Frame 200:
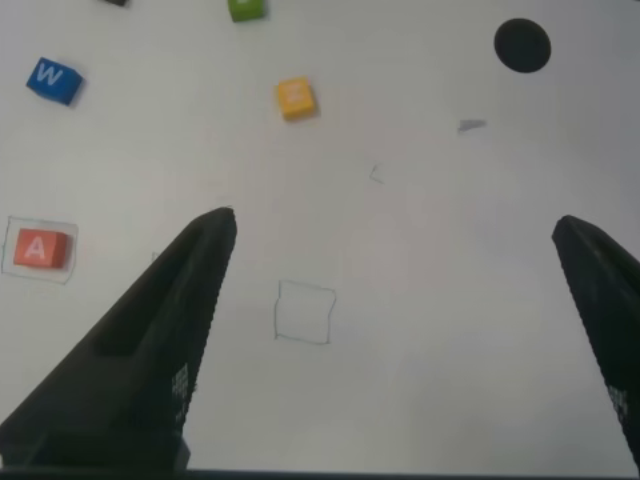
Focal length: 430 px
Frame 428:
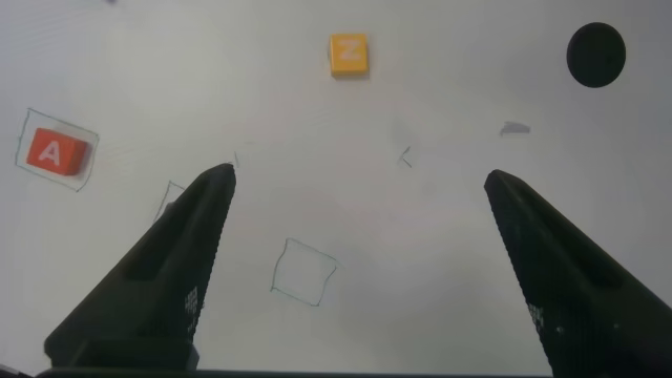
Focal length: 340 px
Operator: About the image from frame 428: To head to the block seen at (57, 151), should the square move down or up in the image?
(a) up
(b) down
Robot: (a)
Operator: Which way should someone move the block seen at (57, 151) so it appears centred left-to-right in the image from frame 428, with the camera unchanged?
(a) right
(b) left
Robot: (a)
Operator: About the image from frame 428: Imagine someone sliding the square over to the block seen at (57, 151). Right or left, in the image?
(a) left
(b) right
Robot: (a)
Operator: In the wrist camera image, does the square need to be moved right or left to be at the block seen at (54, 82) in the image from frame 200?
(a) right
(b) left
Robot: (b)
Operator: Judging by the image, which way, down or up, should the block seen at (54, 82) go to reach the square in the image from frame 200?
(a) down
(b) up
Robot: (a)
